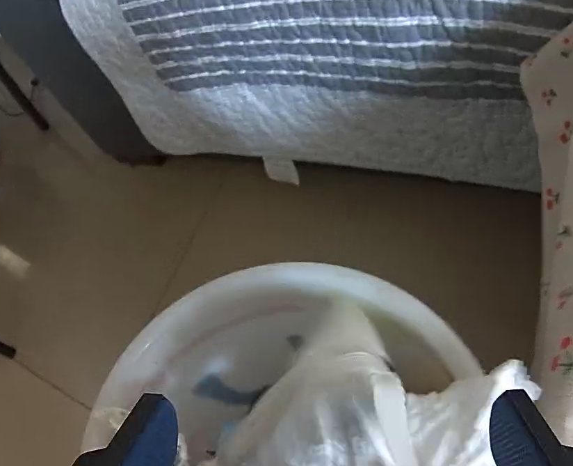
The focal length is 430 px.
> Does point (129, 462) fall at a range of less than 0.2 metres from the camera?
Yes
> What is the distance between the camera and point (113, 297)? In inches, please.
About 28.8 inches
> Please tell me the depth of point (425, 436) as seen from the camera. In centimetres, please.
About 15.3 centimetres
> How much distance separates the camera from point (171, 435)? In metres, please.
About 0.101 metres
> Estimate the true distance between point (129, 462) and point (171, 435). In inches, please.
About 0.8 inches
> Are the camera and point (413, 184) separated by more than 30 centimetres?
Yes
